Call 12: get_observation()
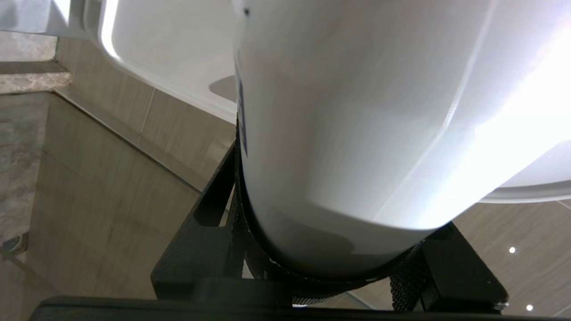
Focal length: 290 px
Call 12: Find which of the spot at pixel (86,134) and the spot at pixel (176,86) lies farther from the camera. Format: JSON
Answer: {"result": "spot at pixel (86,134)"}
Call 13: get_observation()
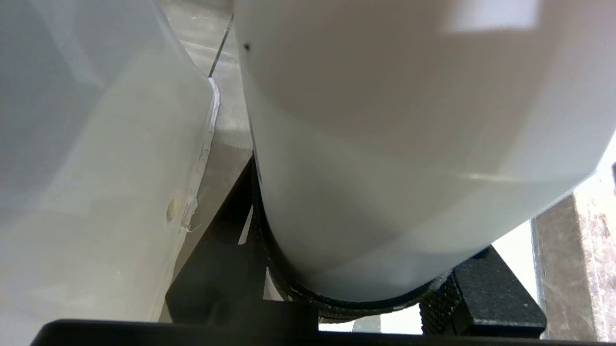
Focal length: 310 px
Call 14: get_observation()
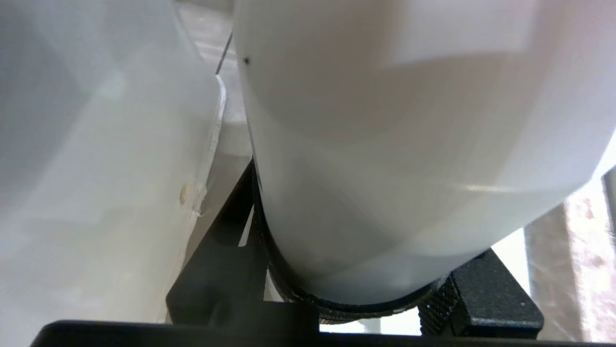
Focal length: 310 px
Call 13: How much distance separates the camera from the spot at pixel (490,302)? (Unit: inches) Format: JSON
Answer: {"result_in": 2.8}
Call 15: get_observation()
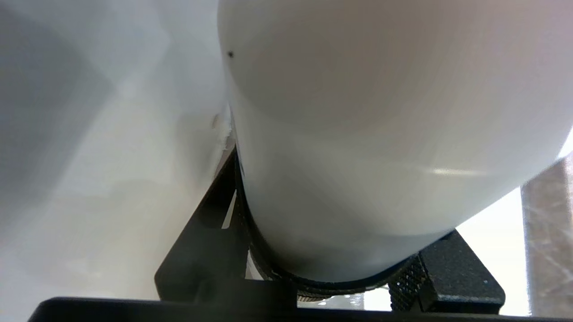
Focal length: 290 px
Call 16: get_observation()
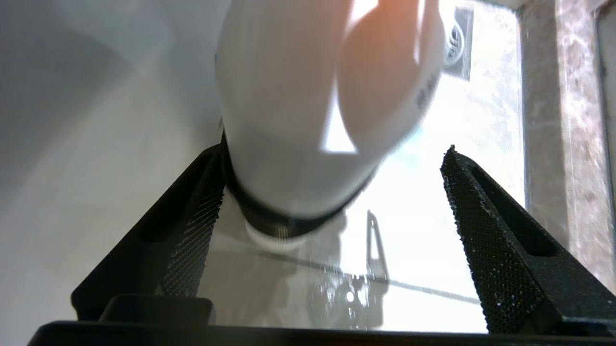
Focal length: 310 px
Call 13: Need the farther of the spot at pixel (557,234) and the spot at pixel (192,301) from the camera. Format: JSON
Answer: {"result": "spot at pixel (557,234)"}
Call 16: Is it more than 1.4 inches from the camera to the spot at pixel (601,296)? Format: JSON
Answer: {"result": true}
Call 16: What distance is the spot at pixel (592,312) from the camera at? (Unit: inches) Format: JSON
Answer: {"result_in": 2.5}
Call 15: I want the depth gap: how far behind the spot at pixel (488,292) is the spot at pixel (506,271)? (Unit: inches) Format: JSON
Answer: {"result_in": 7.4}
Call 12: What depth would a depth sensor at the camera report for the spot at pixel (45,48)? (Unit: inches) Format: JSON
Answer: {"result_in": 25.9}
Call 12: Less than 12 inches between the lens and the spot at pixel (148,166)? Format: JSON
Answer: {"result": false}
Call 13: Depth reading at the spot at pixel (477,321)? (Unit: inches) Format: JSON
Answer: {"result_in": 2.7}
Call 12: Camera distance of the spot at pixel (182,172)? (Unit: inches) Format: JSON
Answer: {"result_in": 26.6}
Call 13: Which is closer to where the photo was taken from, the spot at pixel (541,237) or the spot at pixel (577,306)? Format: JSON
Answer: {"result": "spot at pixel (577,306)"}
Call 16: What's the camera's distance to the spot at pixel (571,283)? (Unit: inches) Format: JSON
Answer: {"result_in": 2.7}
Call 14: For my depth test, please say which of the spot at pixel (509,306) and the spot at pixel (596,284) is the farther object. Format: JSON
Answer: {"result": "spot at pixel (596,284)"}
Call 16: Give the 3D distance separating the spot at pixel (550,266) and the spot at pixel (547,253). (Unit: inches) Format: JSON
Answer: {"result_in": 0.3}
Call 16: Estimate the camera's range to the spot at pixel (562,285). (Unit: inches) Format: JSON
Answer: {"result_in": 2.7}
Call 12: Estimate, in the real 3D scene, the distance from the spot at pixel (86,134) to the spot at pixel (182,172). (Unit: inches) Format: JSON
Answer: {"result_in": 10.2}
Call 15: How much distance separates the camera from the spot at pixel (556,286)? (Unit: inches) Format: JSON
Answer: {"result_in": 8.9}
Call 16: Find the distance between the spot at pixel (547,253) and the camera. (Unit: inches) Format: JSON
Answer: {"result_in": 3.1}
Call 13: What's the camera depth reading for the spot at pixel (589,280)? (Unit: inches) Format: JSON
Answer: {"result_in": 8.5}
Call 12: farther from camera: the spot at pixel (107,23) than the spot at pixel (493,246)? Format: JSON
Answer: {"result": false}
